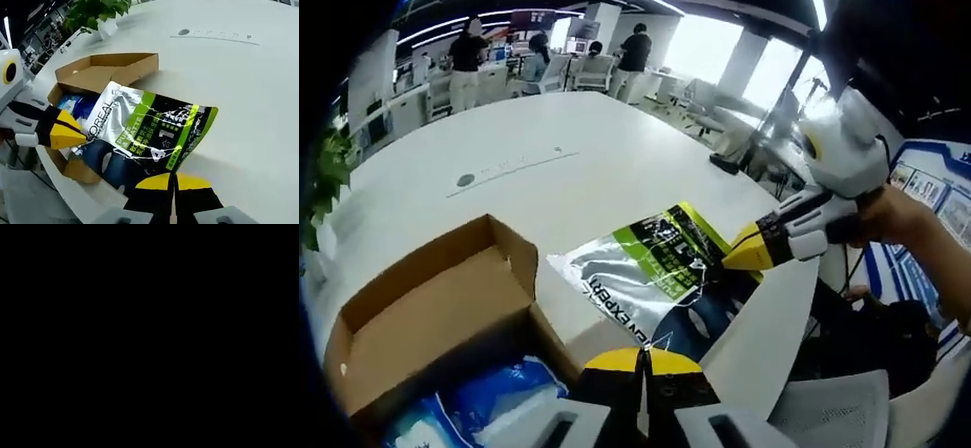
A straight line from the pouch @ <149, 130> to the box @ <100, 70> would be 31.6 cm long.
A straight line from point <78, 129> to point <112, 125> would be 4.7 cm long.
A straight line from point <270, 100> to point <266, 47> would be 18.3 cm long.
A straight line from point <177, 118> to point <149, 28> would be 52.2 cm long.
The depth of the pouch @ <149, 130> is 15.7 cm.
